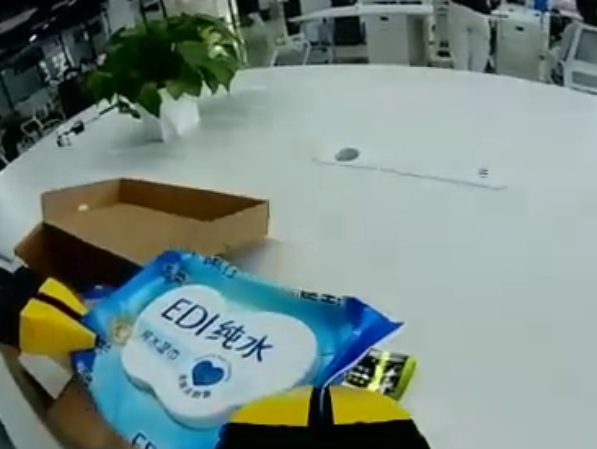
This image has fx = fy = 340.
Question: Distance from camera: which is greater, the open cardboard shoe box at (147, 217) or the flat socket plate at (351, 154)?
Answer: the flat socket plate

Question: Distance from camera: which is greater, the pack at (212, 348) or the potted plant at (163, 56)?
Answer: the potted plant

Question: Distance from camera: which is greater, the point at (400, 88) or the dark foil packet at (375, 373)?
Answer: the point at (400, 88)

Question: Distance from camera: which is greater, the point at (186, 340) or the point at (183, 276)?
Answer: the point at (183, 276)

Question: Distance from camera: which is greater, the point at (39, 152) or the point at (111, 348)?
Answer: the point at (39, 152)

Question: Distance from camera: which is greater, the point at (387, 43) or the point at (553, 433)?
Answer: the point at (387, 43)

